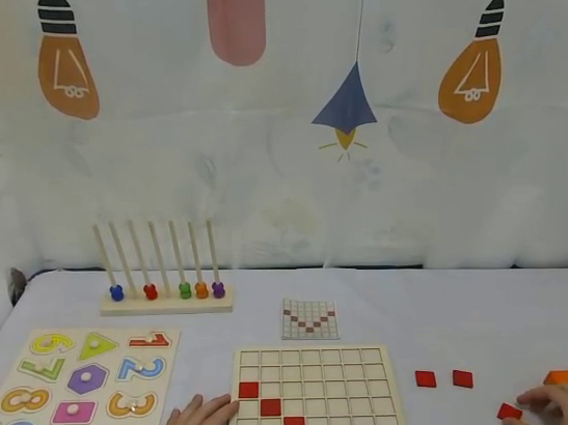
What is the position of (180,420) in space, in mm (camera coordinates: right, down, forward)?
(-126, 282, 562)

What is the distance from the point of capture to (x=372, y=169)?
2.605 feet

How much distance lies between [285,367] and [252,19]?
516 millimetres

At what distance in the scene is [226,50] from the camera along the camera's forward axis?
0.657m

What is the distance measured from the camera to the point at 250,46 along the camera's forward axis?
0.653 meters

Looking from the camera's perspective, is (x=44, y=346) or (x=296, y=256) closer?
(x=44, y=346)

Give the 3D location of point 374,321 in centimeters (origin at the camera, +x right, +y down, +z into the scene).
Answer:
(14.3, 19.1, 74.3)

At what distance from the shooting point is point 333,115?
27.77 inches

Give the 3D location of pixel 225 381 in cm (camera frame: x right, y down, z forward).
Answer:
(-7.9, 25.7, 63.7)

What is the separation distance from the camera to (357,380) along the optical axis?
644 mm

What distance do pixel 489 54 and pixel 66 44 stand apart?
21.55 inches

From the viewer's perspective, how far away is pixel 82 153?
28.60 inches

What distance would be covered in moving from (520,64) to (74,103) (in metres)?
0.611

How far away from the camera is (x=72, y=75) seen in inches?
26.05

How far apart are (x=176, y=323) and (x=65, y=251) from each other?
0.269m

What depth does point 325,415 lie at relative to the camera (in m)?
0.594

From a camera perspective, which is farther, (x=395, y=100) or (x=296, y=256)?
(x=296, y=256)

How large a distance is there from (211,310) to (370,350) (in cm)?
25.9

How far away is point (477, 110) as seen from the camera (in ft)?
2.276

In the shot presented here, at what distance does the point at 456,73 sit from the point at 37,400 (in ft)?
2.392
